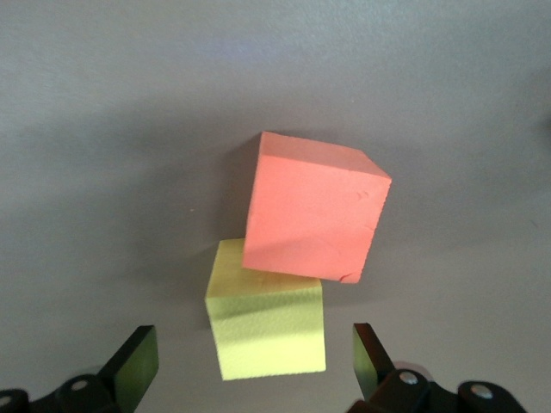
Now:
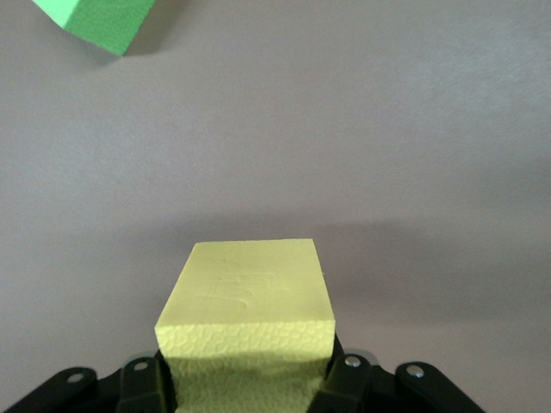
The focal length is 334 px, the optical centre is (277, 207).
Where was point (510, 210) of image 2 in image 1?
[46, 274]
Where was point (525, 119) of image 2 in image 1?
[21, 191]
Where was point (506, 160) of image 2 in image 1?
[21, 230]
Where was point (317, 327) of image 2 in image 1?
moved
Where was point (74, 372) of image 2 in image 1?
on the gripper
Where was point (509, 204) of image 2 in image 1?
[42, 269]
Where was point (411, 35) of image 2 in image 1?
out of view
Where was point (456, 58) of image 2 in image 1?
out of view
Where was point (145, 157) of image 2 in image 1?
out of view
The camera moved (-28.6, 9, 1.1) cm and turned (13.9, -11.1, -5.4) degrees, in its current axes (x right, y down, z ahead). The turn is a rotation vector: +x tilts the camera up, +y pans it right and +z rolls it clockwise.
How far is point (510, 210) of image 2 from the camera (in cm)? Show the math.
In image 1: (46, 274)
Lens distortion: small
With the camera's turn undone = (46, 274) rotated by (-13.9, 11.1, 5.4) degrees = (111, 333)
Parallax in x = 111 - 510 = -399 px
Pixels from centre = 111 - 277 = -166 px
Depth = (focal length * move right - pixels from centre * move ahead) / parallax = (334 * (-28.6) - (-166) * 1.1) / (-399) = (-9552.4 - (-182.6)) / (-399) = -9369.8 / (-399) = 23.5 cm
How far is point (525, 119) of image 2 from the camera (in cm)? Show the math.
In image 1: (21, 191)
Lens distortion: small
With the camera's turn undone = (21, 191) rotated by (-13.9, 11.1, 5.4) degrees = (108, 251)
Parallax in x = 108 - 525 = -417 px
Pixels from centre = 108 - 277 = -169 px
Depth = (focal length * move right - pixels from centre * move ahead) / parallax = (334 * (-28.6) - (-169) * 1.1) / (-417) = (-9552.4 - (-185.9)) / (-417) = -9366.5 / (-417) = 22.5 cm
